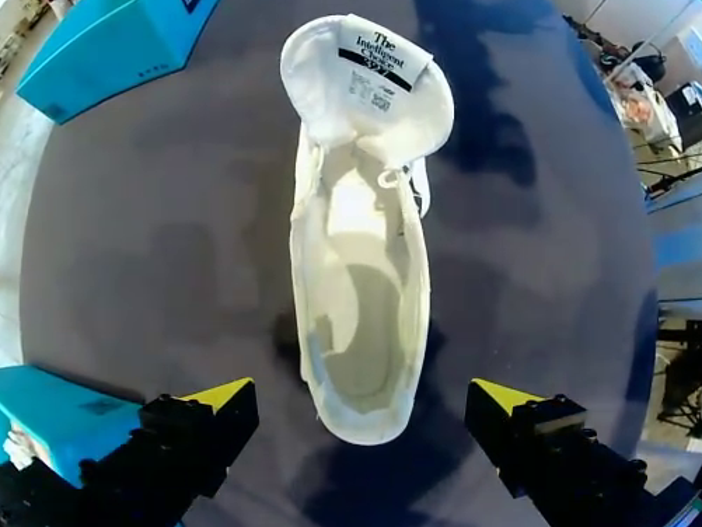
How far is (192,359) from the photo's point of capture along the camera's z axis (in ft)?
0.780

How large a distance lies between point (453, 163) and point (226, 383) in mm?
294

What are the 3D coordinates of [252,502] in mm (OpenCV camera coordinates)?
(-104, 242, 217)

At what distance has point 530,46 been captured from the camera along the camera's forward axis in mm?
291

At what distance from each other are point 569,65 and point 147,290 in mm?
642

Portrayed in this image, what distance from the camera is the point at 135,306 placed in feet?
0.800

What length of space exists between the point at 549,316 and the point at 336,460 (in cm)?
24.6

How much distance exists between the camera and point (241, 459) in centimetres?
22.4

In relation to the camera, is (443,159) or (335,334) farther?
(443,159)

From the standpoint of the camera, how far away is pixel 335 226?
0.248 metres

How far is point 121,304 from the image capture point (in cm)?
24.4

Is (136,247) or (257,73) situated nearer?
(136,247)

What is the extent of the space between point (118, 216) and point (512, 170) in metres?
0.430

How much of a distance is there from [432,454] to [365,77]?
29.1cm

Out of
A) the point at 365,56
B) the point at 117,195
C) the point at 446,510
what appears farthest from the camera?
the point at 117,195

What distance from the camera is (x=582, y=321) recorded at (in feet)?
0.786

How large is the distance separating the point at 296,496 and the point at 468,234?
30.2 cm

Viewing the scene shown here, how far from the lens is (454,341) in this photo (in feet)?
0.786

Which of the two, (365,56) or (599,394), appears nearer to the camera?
(365,56)

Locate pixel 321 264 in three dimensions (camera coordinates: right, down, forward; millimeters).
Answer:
(-24, 1, 243)

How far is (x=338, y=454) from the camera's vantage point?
226 millimetres

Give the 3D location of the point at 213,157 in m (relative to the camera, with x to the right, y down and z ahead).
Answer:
(-0.139, -0.107, 0.264)

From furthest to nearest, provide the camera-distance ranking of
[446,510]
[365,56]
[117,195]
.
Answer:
[117,195], [446,510], [365,56]
